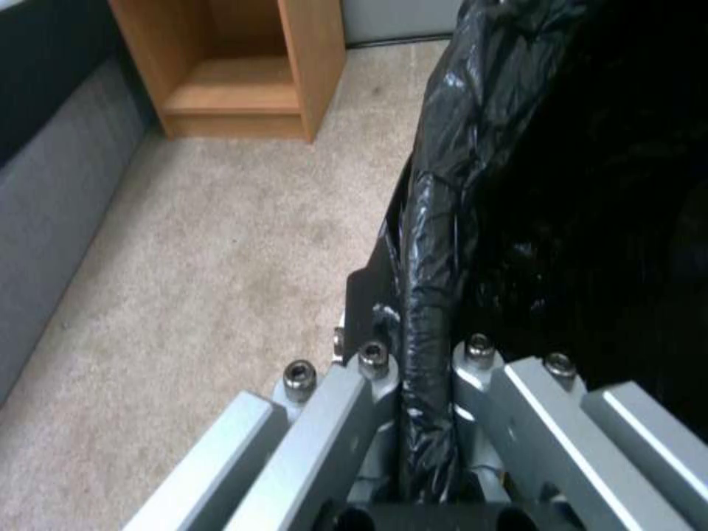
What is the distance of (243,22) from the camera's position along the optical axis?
1.01 m

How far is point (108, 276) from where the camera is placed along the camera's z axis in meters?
0.67

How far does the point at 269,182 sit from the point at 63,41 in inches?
16.17

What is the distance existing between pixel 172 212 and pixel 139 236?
0.235 ft

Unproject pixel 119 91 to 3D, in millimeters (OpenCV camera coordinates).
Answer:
(-539, -306, 816)

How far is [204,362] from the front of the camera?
1.786 ft

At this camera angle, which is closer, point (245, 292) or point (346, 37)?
point (245, 292)

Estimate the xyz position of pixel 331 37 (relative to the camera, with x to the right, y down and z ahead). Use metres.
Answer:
(-0.057, -0.433, 0.893)

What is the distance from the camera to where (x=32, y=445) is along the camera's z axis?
50.7 centimetres

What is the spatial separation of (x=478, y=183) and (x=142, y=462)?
526mm

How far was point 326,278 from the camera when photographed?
0.60m

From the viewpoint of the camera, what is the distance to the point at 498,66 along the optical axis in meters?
0.11

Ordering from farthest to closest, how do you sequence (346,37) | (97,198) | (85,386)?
(346,37)
(97,198)
(85,386)

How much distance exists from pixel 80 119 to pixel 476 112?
84.1cm

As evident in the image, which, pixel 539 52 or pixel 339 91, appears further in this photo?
pixel 339 91

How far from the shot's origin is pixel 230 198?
749 mm

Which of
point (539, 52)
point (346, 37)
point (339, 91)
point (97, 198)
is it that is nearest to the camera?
point (539, 52)

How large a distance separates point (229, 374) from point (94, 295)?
32.9cm

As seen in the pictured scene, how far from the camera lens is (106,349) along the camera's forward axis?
0.58m

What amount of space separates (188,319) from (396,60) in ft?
2.40

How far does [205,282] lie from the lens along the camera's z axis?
633mm

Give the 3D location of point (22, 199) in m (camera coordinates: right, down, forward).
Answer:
(-0.536, -0.085, 0.572)
